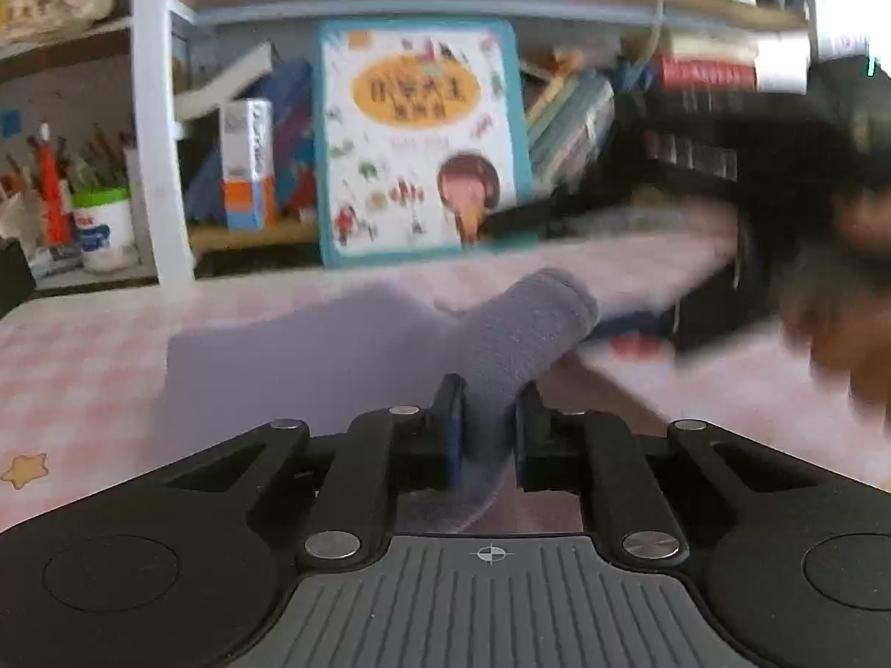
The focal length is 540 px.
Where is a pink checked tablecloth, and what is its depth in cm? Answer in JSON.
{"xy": [55, 370], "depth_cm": 31.4}
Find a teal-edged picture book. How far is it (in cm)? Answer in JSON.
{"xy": [419, 145], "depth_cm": 59.4}
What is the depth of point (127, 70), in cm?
67.6
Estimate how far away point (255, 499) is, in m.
0.07
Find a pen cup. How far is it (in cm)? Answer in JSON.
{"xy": [102, 225], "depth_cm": 52.6}
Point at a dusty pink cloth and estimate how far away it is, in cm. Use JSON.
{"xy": [586, 385], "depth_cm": 32.1}
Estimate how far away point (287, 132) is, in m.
0.60
